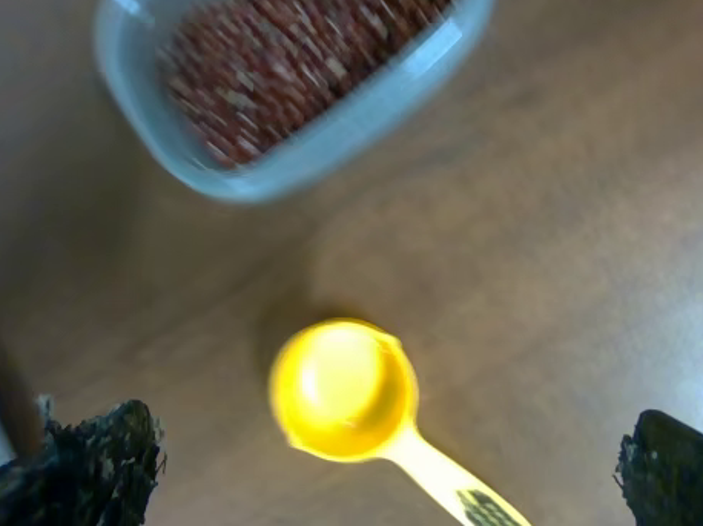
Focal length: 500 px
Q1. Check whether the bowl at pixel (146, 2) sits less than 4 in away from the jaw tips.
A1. nope

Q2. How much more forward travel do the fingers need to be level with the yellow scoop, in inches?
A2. 4.8 in

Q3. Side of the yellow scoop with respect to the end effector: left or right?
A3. left

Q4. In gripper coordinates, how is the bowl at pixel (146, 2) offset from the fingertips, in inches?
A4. 4.3 in to the left; 3.1 in up; 6.6 in forward

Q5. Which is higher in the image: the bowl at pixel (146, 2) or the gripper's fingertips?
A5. the bowl at pixel (146, 2)

